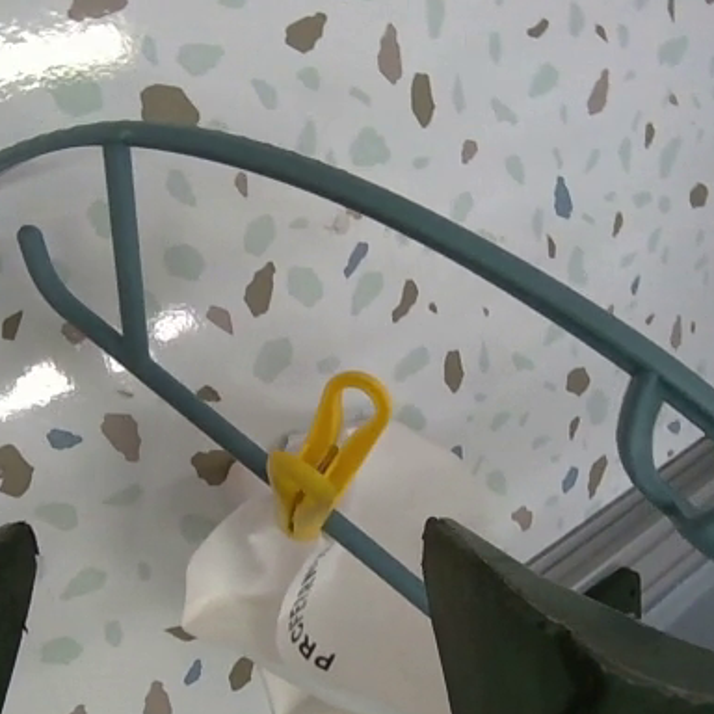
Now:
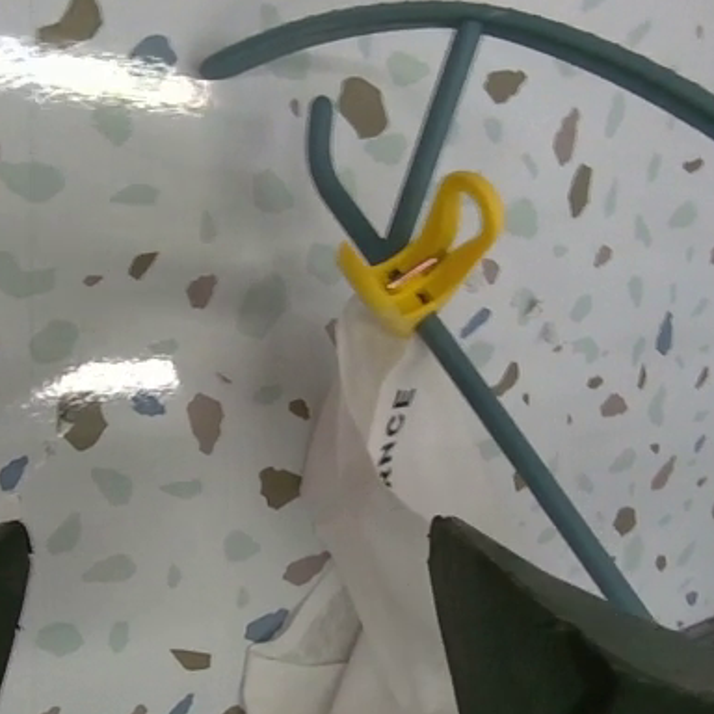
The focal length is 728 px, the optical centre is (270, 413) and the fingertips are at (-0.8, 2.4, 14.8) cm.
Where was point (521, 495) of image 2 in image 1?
[460, 394]
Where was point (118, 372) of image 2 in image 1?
[25, 421]
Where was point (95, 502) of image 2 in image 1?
[49, 534]
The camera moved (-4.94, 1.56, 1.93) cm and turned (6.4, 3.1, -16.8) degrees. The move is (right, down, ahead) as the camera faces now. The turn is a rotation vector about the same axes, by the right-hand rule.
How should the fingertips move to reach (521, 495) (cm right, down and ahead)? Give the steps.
Match in image 1: (460, 394)
Lens distortion: small
Corrected for the turn = (460, 394) rotated by (-6.4, -3.1, 16.8) degrees = (406, 524)
Parallax in x = 406 − 521 = -115 px
Pixels from centre = 406 − 270 = 136 px
Depth = (focal length × move right − pixels from centre × move ahead) ÷ parallax = (728 × (-4.94) − 136 × 1.93) ÷ (-115) = (-3596.32 − 262.48) ÷ (-115) = -3858.8 ÷ (-115) = 33.6 cm
Right of the camera = (x − centre x) × depth ÷ focal length = (521 − 270) × 33.6 ÷ 728 = 11.6 cm
Down from the camera = (y − centre y) × depth ÷ focal length = (495 − 413) × 33.6 ÷ 728 = 3.8 cm
From the fingertips = (right, down, depth) − fingertips = (11.6, 3.8, 33.6) − (-0.8, 2.4, 14.8) = (12.4, 1.4, 18.8) cm
Would the fingertips close on that exact spot? no
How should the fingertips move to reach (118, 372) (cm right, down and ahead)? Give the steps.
Match in image 1: (25, 421)
Lens distortion: small
Corrected for the turn = (25, 421) rotated by (-6.4, -3.1, 16.8) degrees = (-23, 424)
Parallax in x = -23 − 118 = -141 px
Pixels from centre = -23 − 270 = -293 px
Depth = (focal length × move right − pixels from centre × move ahead) ÷ parallax = (728 × (-4.94) − (-293) × 1.93) ÷ (-141) = (-3596.32 − (-565.49)) ÷ (-141) = -3030.83 ÷ (-141) = 21.5 cm
Right of the camera = (x − centre x) × depth ÷ focal length = (118 − 270) × 21.5 ÷ 728 = -4.5 cm
Down from the camera = (y − centre y) × depth ÷ focal length = (372 − 413) × 21.5 ÷ 728 = -1.2 cm
From the fingertips = (right, down, depth) − fingertips = (-4.5, -1.2, 21.5) − (-0.8, 2.4, 14.8) = (-3.7, -3.6, 6.7) cm
Would the fingertips close on that exact spot? no
